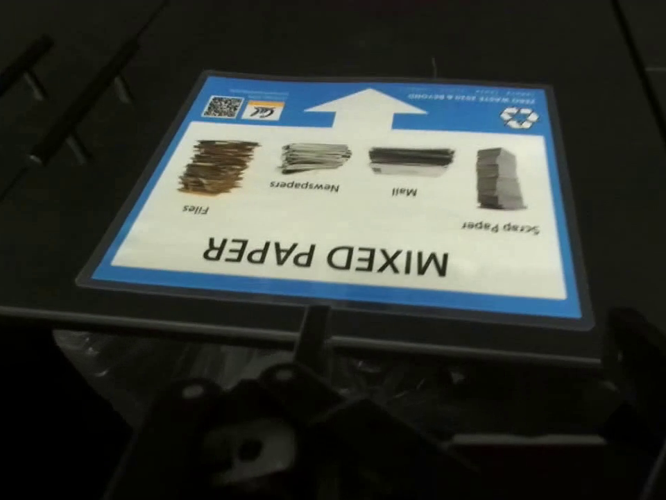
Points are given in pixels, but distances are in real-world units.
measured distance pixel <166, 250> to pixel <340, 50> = 26 cm.
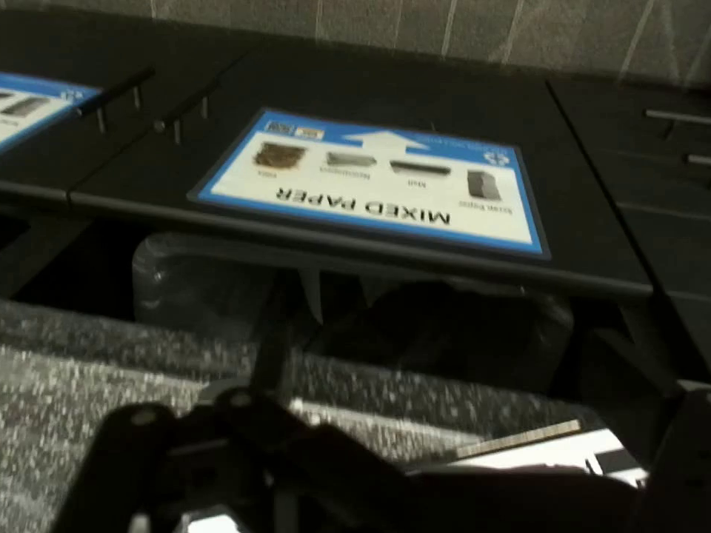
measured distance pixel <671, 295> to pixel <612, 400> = 31 cm.
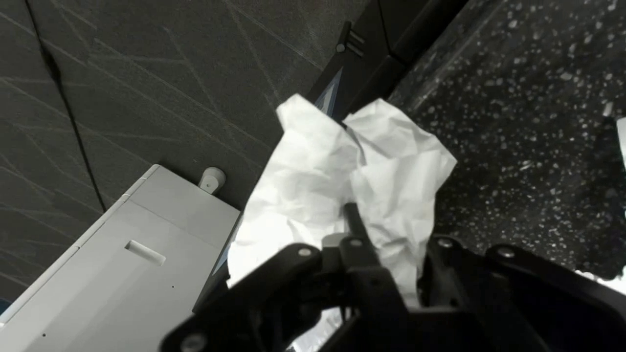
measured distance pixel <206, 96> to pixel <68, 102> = 46 cm.
